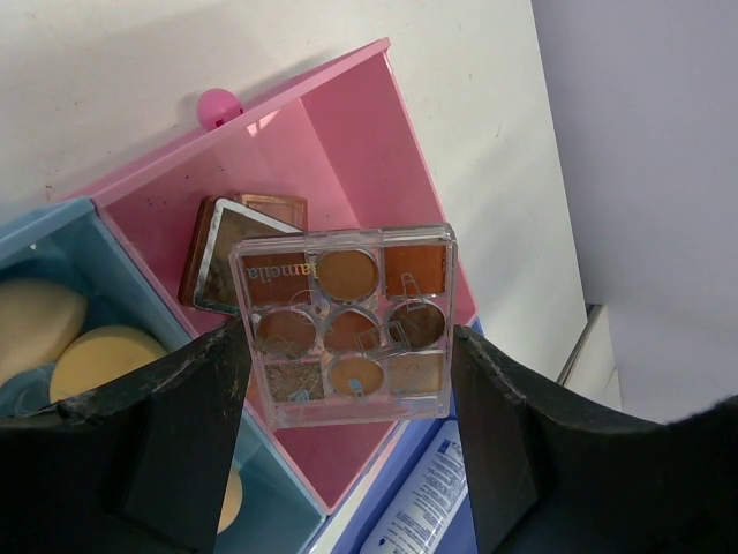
**Question:** From the camera's point of view, which is nearer: the surface at (330,494) or the surface at (326,212)? Answer in a sentence.
**Answer:** Of the surface at (330,494) and the surface at (326,212), the one in front from the camera's view is the surface at (330,494).

**Question:** I'm wondering how far the surface at (330,494) is from the surface at (326,212). I need it in metres. No need to be exact. Answer in a sentence.
**Answer:** The actual distance between the surface at (326,212) and the surface at (330,494) is close to 0.16 metres.

**Question:** Would the surface at (451,255) be more than 0.2 metres from the camera in this shot? (yes/no)
**Answer:** No.

**Question:** Pick the nearer of the surface at (204,419) and the surface at (6,106). Answer in a sentence.
**Answer:** Depth-wise, of the surface at (204,419) and the surface at (6,106), the nearer is the surface at (204,419).

**Question:** ok so the surface at (203,32) and the surface at (62,244), which one is further away from the camera in this shot
Answer in a sentence.
**Answer:** Out of the surface at (203,32) and the surface at (62,244), the one further from the camera is the surface at (203,32).

